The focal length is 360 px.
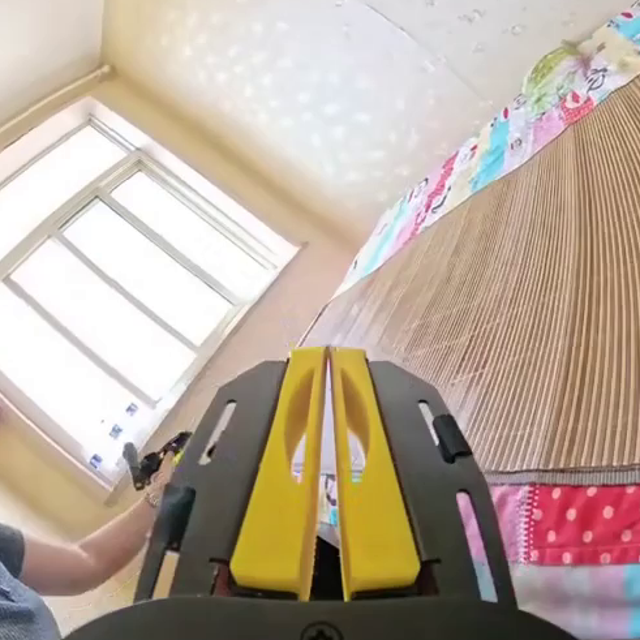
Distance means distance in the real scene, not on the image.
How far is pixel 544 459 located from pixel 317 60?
5.576 feet

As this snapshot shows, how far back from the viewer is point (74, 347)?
1582 millimetres

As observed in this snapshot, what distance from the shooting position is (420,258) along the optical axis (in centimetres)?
84.0

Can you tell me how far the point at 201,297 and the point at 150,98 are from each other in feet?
4.571

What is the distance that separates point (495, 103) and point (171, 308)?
69.20 inches

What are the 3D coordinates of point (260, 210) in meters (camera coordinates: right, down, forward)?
(-0.342, -0.633, 2.053)

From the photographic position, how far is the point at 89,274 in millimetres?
1743

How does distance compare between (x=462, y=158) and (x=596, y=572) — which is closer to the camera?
(x=596, y=572)

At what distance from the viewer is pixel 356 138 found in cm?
160.9

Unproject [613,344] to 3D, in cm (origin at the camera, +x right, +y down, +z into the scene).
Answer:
(21.6, 1.2, 21.8)

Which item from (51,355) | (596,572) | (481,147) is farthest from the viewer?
(51,355)

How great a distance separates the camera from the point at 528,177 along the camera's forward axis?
1.961 ft

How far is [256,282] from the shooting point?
211.0cm

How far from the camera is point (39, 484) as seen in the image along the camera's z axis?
1194 millimetres

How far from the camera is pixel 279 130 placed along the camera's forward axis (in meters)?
1.792

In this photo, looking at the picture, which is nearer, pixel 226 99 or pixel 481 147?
pixel 481 147

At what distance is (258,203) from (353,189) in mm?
569

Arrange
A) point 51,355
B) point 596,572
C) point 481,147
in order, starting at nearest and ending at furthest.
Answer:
point 596,572
point 481,147
point 51,355

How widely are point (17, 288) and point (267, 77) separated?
1.672 metres

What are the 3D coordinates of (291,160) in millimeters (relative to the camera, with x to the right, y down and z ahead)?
(-155, -872, 1913)

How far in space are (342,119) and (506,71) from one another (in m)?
0.758

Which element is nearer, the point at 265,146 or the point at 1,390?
the point at 1,390

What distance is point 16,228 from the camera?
167.9 centimetres
